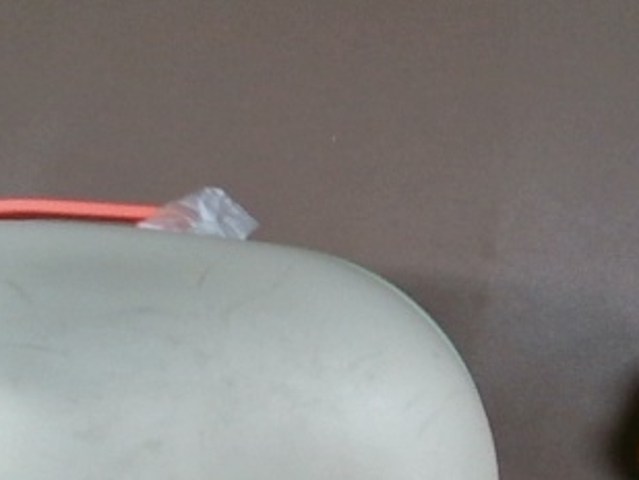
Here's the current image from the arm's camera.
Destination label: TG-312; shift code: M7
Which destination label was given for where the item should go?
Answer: TG-312
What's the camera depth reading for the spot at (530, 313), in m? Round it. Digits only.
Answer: 0.34
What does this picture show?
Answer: A large, smooth, pale grey-green rounded object sits in front of a brown background, with a thin orange-red rod and a bit of clear crinkled plastic along its top edge.
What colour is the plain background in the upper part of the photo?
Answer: It is a greyish brown.
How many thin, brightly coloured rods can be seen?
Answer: One
